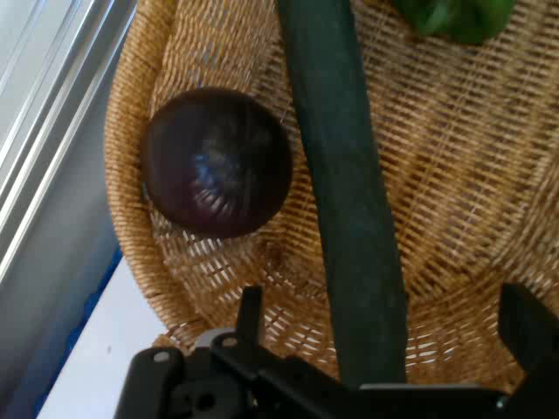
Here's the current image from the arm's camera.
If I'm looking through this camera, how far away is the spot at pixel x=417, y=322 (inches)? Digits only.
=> 11.5
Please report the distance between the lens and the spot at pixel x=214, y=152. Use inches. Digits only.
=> 10.2
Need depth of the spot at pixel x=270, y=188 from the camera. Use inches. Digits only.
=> 10.7
